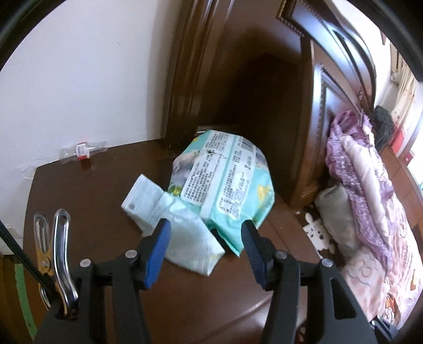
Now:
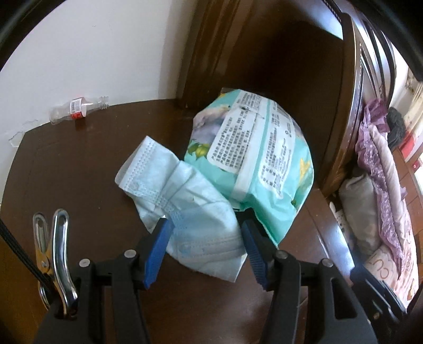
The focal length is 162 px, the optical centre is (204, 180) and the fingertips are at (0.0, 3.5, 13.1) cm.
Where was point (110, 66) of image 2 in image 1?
[106, 116]
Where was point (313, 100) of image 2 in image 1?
[277, 129]
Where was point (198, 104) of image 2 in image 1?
[178, 143]
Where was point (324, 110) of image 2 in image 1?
[286, 137]
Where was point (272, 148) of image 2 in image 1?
[230, 183]
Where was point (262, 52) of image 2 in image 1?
[230, 91]
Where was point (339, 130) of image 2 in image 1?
[300, 153]
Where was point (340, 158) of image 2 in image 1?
[304, 176]
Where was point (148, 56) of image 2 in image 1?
[135, 107]
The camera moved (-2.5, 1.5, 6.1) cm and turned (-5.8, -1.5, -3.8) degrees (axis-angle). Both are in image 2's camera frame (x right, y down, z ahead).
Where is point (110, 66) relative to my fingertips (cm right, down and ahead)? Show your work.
Match in image 1: (106, 116)
Lens distortion: too large to triangulate
Estimated depth ≈ 15.1 cm
Right of the camera ≈ -12.8 cm
Down from the camera ≈ -15.5 cm
From the fingertips = (right, down, depth) − fingertips = (-12.8, -15.5, 15.1) − (0.0, 3.5, 13.1) = (-12.8, -19.0, 2.0) cm
Between the fingers? no
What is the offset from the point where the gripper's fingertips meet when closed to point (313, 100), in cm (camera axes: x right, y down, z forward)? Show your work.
Match in image 1: (277, 129)
Lens distortion: too large to triangulate
Estimated depth ≈ 18.8 cm
Right of the camera ≈ 17.0 cm
Down from the camera ≈ -12.4 cm
From the fingertips = (right, down, depth) − fingertips = (17.0, -12.4, 18.8) − (0.0, 3.5, 13.1) = (17.0, -15.9, 5.7) cm
Between the fingers? no
